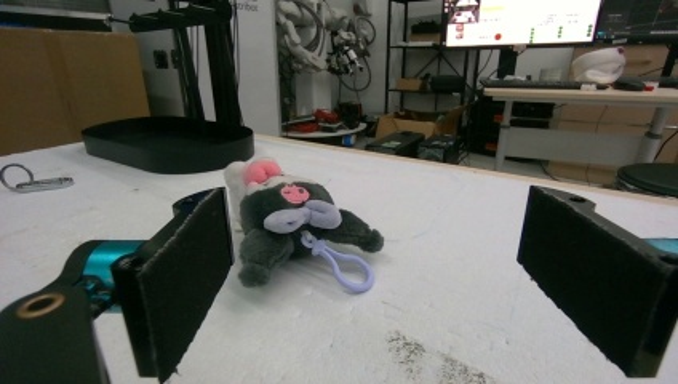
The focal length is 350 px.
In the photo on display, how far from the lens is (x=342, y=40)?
115.79 inches

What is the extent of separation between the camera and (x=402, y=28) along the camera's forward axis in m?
3.108

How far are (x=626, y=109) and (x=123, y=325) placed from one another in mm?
2107

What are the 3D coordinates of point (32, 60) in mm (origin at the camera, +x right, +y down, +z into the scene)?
(-1309, -562, 1478)

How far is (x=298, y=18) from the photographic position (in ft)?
8.810

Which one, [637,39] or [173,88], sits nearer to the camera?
[637,39]

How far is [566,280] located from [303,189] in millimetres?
173

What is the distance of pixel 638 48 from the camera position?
1479mm

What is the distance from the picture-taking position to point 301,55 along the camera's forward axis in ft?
9.012

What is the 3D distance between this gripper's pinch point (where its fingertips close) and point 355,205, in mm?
216

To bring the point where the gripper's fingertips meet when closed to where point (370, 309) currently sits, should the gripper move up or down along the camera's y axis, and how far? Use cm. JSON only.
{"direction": "down", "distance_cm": 6.0}

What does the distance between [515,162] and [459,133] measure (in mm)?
480

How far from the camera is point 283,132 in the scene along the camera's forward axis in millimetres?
2962

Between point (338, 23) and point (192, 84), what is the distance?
272.0 centimetres

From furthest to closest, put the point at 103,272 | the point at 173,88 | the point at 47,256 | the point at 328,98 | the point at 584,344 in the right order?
the point at 328,98, the point at 173,88, the point at 47,256, the point at 584,344, the point at 103,272

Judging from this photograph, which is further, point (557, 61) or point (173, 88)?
point (557, 61)

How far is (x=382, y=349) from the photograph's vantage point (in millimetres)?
169

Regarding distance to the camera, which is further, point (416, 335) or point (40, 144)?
point (40, 144)

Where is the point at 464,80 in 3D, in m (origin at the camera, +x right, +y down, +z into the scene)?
(0.998, -0.879, 2.755)

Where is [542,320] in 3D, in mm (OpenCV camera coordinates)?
(109, 69, 185)

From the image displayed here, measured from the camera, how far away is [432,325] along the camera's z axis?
0.183 meters

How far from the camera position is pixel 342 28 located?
298.9cm

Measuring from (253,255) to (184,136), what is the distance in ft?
1.552

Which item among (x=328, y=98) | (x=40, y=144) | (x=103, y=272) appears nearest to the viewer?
(x=103, y=272)

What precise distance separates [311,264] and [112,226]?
0.605ft

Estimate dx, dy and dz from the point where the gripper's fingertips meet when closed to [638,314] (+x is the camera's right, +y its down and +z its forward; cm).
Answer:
(4.6, 1.6, -4.9)

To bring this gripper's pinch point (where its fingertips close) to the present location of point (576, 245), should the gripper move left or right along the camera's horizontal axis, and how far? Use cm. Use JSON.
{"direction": "right", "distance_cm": 4.6}
